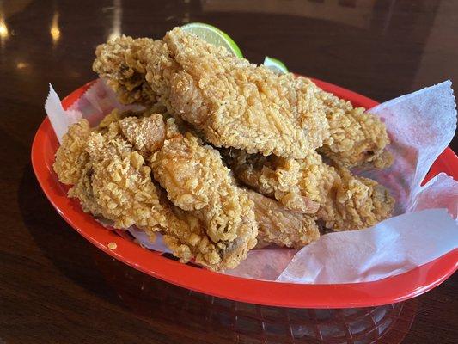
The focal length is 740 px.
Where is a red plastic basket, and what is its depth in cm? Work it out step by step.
Pixel: (235, 283)
Edges: (45, 193), (444, 279)
Span in pixels = sqrt((444 - 45)**2 + (279 - 193)**2) = 408 px
Real span ~ 19.5 cm
Depth = focal length * real span / span in pixels = 740 * 19.5 / 408 = 35.4 cm
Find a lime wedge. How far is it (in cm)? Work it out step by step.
Pixel: (213, 36)
Edges: (186, 24), (242, 55)
Span in pixels = sqrt((242 - 186)**2 + (55 - 24)**2) = 64 px
Real span ~ 4.2 cm
Depth = focal length * real span / span in pixels = 740 * 4.2 / 64 = 48.6 cm
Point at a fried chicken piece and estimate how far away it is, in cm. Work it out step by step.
Pixel: (240, 101)
Edges: (98, 52), (389, 155)
Span in pixels = sqrt((389 - 98)**2 + (155 - 52)**2) = 309 px
Real span ~ 15.7 cm
Depth = focal length * real span / span in pixels = 740 * 15.7 / 309 = 37.6 cm
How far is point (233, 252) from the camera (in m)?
0.35
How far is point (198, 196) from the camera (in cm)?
35.2
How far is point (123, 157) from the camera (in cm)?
36.5
